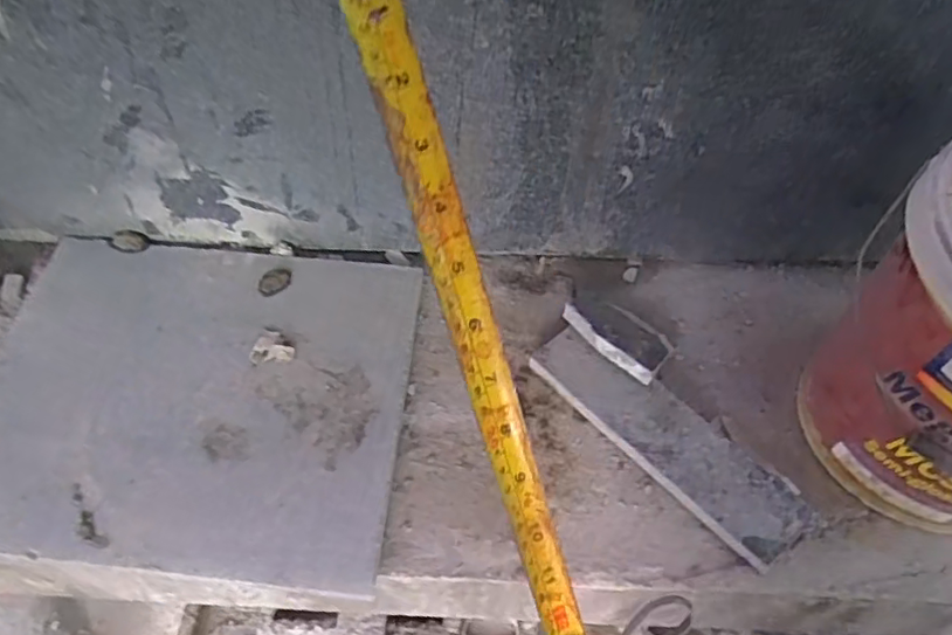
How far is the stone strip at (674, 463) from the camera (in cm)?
73.7
